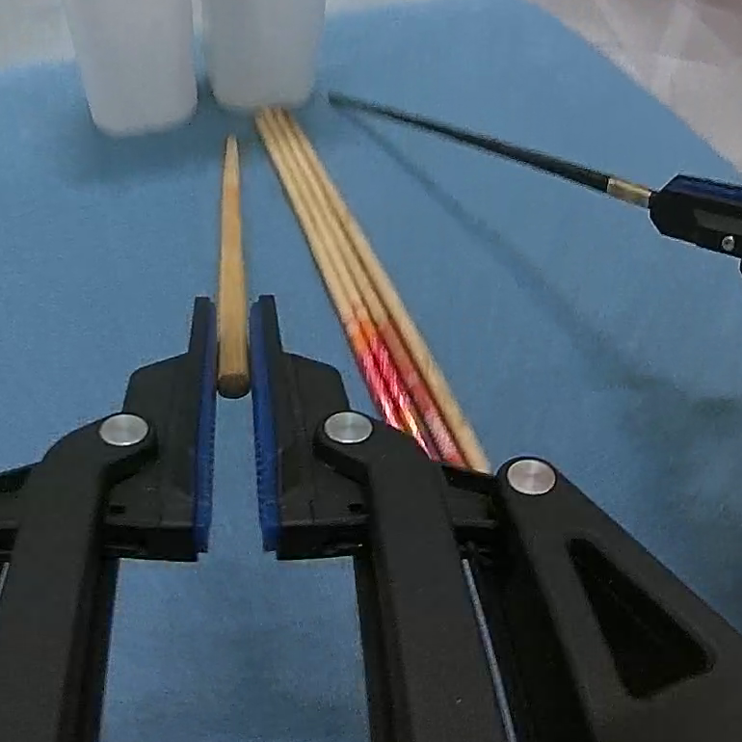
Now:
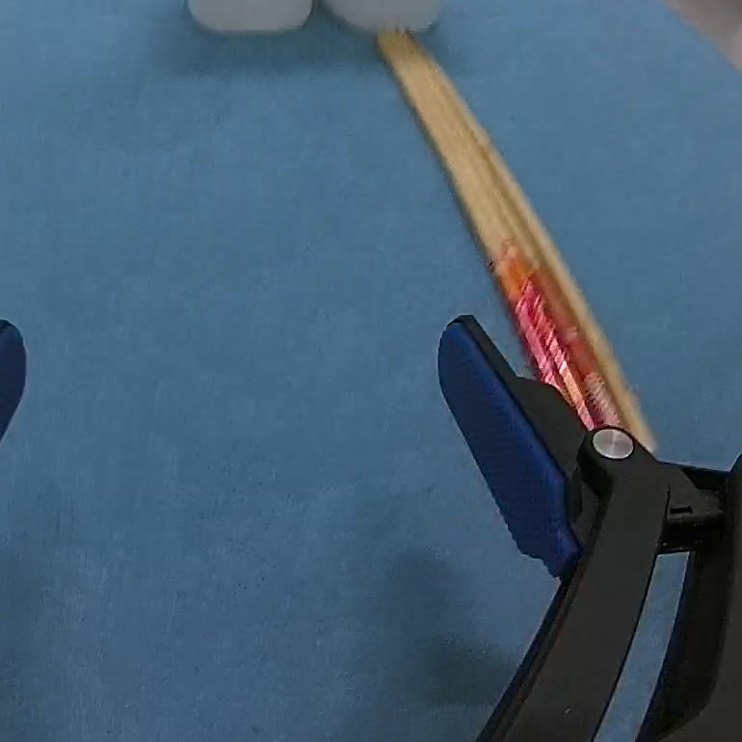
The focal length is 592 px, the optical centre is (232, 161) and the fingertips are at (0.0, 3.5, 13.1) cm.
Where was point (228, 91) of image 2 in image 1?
[125, 191]
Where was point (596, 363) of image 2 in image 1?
[435, 402]
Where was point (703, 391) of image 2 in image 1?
[546, 413]
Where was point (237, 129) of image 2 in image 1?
[132, 227]
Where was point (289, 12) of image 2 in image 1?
[177, 105]
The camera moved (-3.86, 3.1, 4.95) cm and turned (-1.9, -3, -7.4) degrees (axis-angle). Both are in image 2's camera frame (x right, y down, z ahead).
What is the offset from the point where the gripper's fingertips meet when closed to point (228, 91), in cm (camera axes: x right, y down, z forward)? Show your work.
Match in image 1: (125, 191)
Lens distortion: small
With the camera's turn undone = (125, 191) rotated by (1.9, 3, 7.4) degrees = (155, 159)
Disparity in x = 155 - 228 = -73 px
Pixels from centre = 155 - 232 = -77 px
Depth = (focal length * move right - pixels from centre * move ahead) / disparity = (592 * (-3.86) - (-77) * 4.95) / (-73) = (-2285.12 - (-381.15)) / (-73) = -1903.97 / (-73) = 26.1 cm
Right of the camera = (x - centre x) * depth / focal length = (228 - 232) * 26.1 / 592 = -0.2 cm
Down from the camera = (y - centre y) * depth / focal length = (91 - 161) * 26.1 / 592 = -3.1 cm
Offset = (right, down, depth) - fingertips = (-0.2, -3.1, 26.1) - (0.0, 3.5, 13.1) = (-0.2, -6.6, 13.0) cm
Would the fingertips close on that exact spot? no
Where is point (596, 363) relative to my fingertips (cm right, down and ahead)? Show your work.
Match in image 1: (435, 402)
Lens distortion: too large to triangulate
Estimated depth: about 15.4 cm
Right of the camera: about 11.6 cm
Down from the camera: about 6.4 cm
Offset = (right, down, depth) - fingertips = (11.6, 6.4, 15.4) - (0.0, 3.5, 13.1) = (11.6, 2.9, 2.3) cm
Would the fingertips close on that exact spot? no
